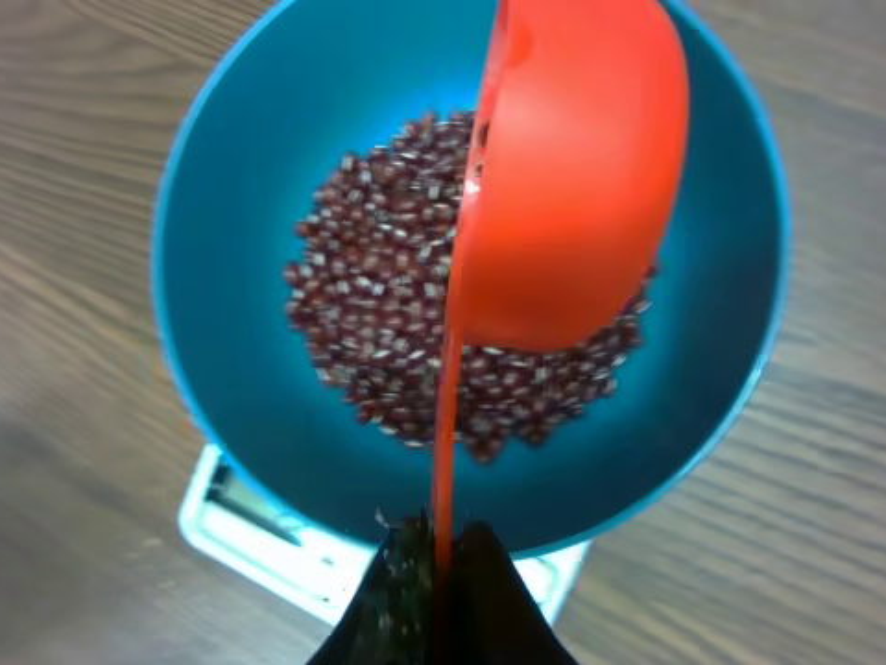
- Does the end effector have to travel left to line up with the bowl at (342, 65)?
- yes
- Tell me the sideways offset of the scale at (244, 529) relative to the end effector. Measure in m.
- 0.088 m left
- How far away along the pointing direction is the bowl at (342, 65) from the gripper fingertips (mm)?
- 138 mm
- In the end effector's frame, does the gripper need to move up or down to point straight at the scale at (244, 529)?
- down
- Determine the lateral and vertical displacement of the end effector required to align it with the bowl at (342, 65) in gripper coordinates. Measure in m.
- 0.038 m left and 0.069 m up
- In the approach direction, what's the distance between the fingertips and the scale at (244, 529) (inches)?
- 4.6 in
